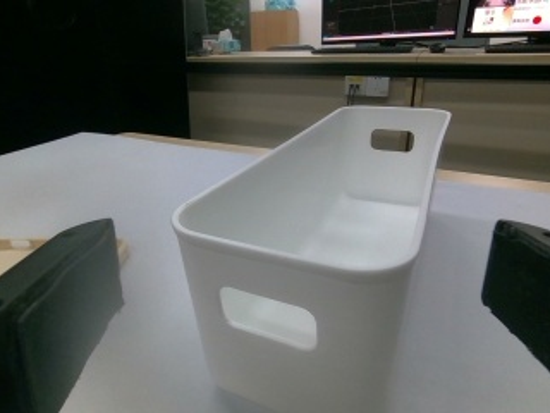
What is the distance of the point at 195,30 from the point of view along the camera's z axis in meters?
2.165

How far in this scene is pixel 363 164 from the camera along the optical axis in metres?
0.379

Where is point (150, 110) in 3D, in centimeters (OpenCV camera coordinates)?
(-52.9, -40.5, 156.7)

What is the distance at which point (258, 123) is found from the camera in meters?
1.745

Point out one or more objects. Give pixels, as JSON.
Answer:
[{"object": "bin", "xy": [315, 250]}]

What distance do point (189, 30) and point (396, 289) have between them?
231.2 centimetres

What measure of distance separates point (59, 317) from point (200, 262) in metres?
0.083

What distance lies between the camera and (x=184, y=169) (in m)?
0.502

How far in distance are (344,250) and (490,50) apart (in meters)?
1.449

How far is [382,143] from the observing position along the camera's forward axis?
153.8 cm

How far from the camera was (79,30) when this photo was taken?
1.502 meters

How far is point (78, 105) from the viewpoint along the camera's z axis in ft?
5.157

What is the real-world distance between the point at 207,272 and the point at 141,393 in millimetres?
91

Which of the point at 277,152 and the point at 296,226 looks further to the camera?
the point at 296,226

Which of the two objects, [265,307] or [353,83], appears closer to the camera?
[265,307]

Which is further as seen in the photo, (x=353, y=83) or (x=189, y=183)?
(x=353, y=83)

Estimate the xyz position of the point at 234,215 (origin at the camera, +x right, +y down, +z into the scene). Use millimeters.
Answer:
(-22, 5, 202)

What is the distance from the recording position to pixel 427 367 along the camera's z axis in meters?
0.207
